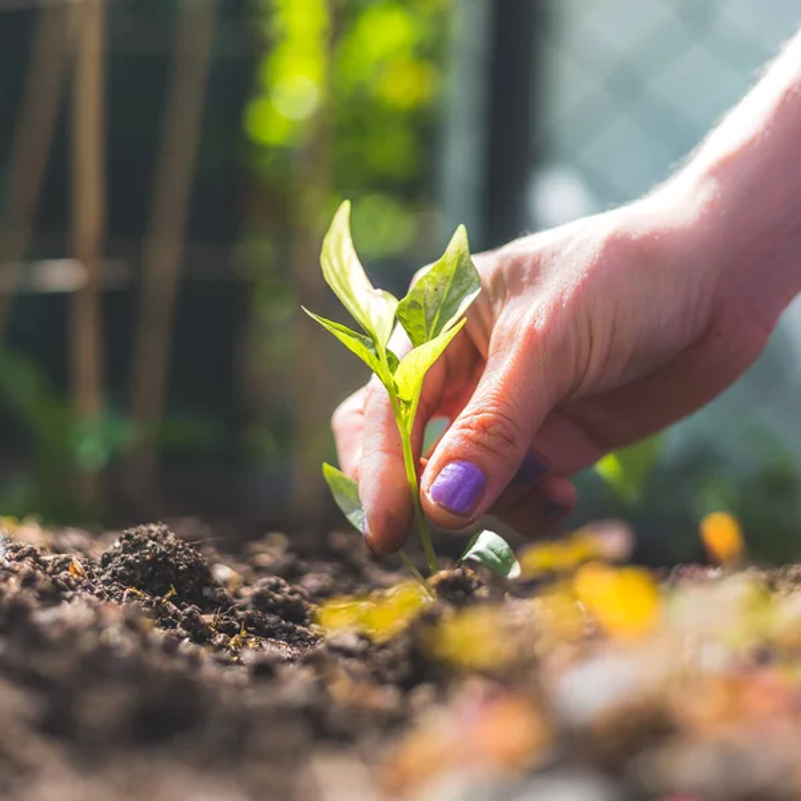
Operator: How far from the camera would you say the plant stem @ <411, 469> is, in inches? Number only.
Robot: 16
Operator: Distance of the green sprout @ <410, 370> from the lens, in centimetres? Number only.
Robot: 37
